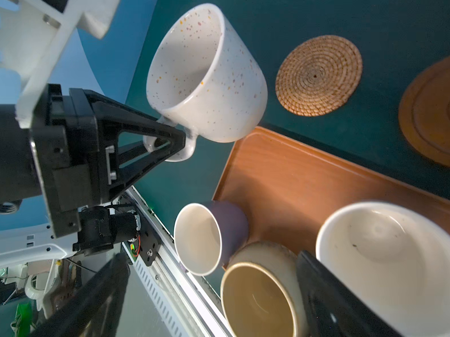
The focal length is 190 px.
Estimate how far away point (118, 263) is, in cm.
8.7
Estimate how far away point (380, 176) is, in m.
0.213
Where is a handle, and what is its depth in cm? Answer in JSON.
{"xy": [184, 154], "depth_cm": 19.1}
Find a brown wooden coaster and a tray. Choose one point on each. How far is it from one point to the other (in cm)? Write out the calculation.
Brown wooden coaster: pixel (319, 74), depth ≈ 26.5 cm
Tray: pixel (287, 182), depth ≈ 27.7 cm
Difference in the image plane ≈ 14.6 cm
Depth difference = 27.7 - 26.5 = 1.2 cm
Distance = √(difference in the image plane² + depth difference²) = √(14.6² + 1.2²) = 14.6 cm
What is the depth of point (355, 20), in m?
0.249
